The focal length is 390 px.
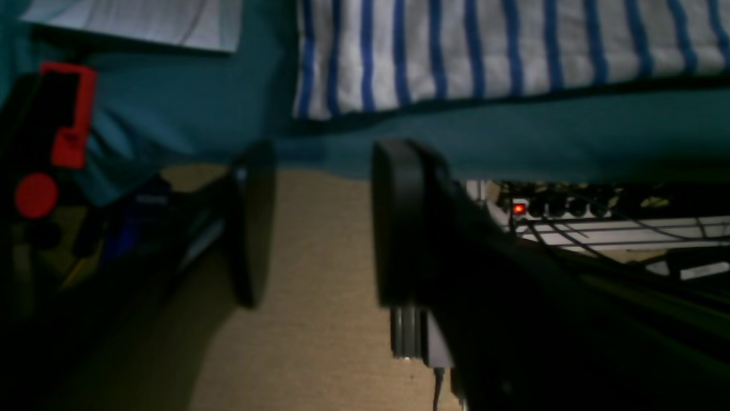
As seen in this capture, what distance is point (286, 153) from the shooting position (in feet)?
0.67

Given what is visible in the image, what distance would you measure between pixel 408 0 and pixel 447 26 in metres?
0.02

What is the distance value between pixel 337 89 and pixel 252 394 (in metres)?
0.98

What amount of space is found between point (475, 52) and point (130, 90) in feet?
0.60

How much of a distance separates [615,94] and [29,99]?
0.925 ft

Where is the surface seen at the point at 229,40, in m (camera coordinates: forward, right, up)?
(0.203, -0.072, 0.088)

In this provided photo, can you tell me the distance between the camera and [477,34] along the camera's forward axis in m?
0.19

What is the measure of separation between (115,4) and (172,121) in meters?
0.07

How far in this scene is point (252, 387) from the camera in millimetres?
969

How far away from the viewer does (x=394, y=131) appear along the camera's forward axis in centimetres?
19.7

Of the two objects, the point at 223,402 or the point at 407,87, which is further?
the point at 223,402

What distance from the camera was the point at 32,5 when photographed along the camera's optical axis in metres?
0.20

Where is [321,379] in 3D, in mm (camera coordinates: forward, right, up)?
(962, -109, -428)

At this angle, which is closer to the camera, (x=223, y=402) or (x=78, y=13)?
(x=78, y=13)

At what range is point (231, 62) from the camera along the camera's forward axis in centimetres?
20.4

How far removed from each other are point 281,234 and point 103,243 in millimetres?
741

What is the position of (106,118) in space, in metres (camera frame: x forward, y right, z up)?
(0.203, -0.141, 0.048)

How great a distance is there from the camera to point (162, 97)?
0.670 feet

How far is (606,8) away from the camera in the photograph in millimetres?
190

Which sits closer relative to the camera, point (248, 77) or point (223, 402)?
point (248, 77)

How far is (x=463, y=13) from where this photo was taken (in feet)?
0.63
